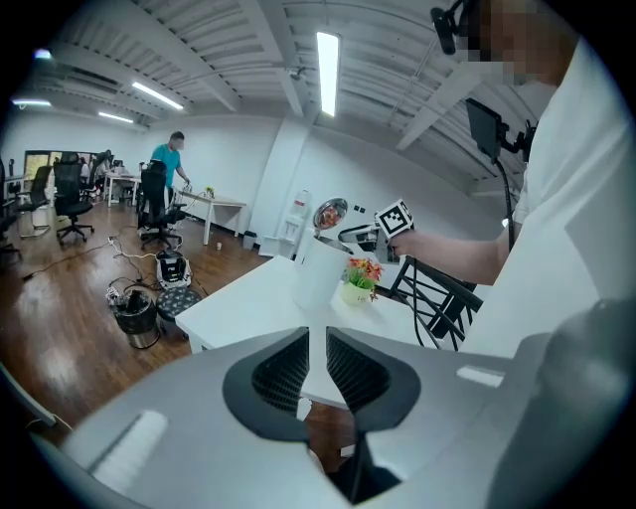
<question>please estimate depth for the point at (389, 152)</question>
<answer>Roughly 2.32 m.</answer>
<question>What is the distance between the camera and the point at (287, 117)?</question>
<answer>It's 2.22 m away.</answer>
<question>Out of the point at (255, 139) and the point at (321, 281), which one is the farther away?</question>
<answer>The point at (255, 139) is further.</answer>
